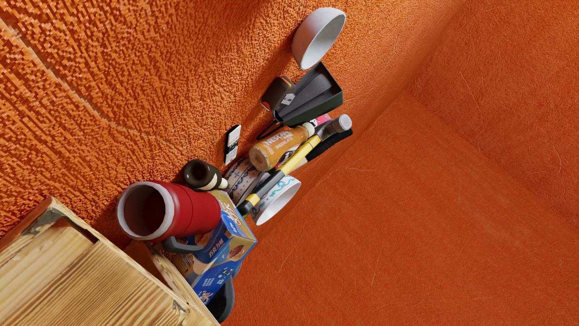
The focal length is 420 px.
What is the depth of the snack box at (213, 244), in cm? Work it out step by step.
Opposite edges: (235, 206), (181, 273)
Real span parallel to the image plane ≈ 16.4 cm
Span in the image = √((235 - 181)² + (273 - 206)²) = 86 px
Distance from the camera = focal length · real span / span in the image = 420 · 16.4 / 86 = 80.1 cm
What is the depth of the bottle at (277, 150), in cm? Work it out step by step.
Opposite edges: (250, 162), (314, 129)
Real span parallel to the image plane ≈ 15.2 cm
Span in the image = √((314 - 250)² + (162 - 129)²) = 72 px
Distance from the camera = focal length · real span / span in the image = 420 · 15.2 / 72 = 88.7 cm
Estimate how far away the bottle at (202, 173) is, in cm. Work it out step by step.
Opposite edges: (183, 167), (226, 187)
Real span parallel to the image plane ≈ 8.6 cm
Span in the image = √((226 - 183)² + (187 - 167)²) = 47 px
Distance from the camera = focal length · real span / span in the image = 420 · 8.6 / 47 = 76.9 cm
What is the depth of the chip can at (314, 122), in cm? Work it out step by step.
Opposite edges: (318, 117), (278, 167)
Real span parallel to the image plane ≈ 16.7 cm
Span in the image = √((318 - 278)² + (167 - 117)²) = 64 px
Distance from the camera = focal length · real span / span in the image = 420 · 16.7 / 64 = 109.6 cm
